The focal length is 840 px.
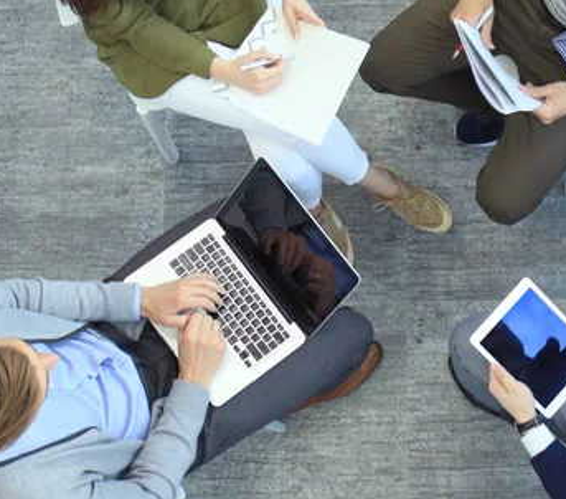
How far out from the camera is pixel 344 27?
2357 mm

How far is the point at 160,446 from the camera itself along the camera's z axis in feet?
5.23

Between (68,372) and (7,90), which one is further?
(7,90)

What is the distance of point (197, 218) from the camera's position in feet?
5.97

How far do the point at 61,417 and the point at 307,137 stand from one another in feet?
2.44

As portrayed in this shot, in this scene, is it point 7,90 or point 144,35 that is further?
point 7,90

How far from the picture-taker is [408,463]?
7.06ft

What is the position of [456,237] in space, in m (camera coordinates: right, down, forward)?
(0.47, -0.03, 2.24)

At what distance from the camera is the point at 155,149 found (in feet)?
7.75

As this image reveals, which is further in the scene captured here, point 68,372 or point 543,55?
point 543,55

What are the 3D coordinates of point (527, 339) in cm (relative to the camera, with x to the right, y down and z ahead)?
(52, 19, 175)

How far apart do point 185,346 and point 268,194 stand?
0.36 meters

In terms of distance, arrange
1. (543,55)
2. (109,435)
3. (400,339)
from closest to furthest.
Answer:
(109,435) < (543,55) < (400,339)

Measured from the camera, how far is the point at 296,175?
191cm

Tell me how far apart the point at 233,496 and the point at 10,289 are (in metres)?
0.87

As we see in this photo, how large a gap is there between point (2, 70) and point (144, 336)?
1.07m

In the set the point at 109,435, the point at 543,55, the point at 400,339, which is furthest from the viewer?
the point at 400,339

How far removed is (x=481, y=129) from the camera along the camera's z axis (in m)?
2.23

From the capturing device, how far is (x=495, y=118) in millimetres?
2152

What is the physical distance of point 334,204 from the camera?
231 cm

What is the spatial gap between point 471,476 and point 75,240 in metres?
1.22

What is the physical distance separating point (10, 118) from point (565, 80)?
1505mm

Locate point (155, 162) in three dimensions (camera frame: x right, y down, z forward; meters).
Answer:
(-0.35, -0.24, 2.35)
